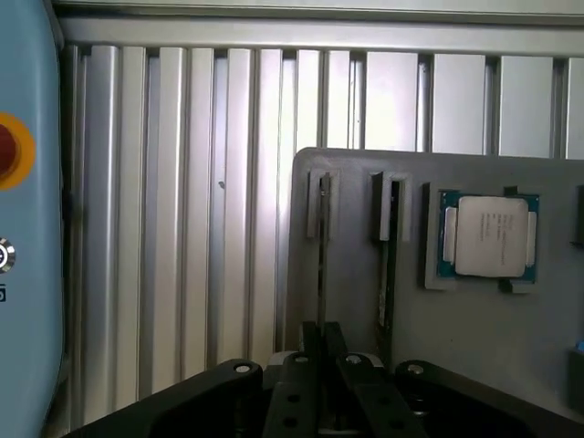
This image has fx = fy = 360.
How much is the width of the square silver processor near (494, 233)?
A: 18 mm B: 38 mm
B
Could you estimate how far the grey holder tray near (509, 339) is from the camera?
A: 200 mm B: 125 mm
A
